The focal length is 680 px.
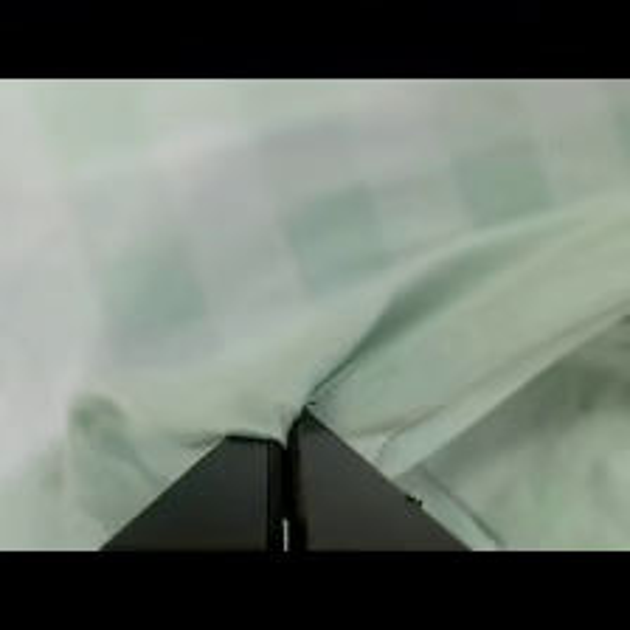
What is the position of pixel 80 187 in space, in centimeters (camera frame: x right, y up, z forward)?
(-8.2, 5.3, 25.9)

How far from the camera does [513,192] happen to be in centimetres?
29.0

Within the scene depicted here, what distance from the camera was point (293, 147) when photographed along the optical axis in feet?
0.90

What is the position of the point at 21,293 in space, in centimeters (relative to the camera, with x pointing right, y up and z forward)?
(-10.2, 1.2, 25.4)

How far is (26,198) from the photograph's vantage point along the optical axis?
256mm

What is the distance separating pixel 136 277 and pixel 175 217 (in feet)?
0.09

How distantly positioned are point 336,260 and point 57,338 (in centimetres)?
11.2

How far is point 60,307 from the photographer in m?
0.26

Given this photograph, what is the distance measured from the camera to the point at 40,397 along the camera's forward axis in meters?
0.25

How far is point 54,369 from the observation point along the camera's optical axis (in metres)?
0.25

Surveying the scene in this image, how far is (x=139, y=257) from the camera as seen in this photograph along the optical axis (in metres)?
0.26

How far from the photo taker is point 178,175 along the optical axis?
0.27 m

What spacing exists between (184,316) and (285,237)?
0.05m

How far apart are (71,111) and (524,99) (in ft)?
0.62

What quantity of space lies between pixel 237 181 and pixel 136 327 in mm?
71

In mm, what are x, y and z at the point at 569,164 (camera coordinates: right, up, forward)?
(121, 71, 296)

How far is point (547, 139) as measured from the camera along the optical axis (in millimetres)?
294

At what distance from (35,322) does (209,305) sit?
65 mm
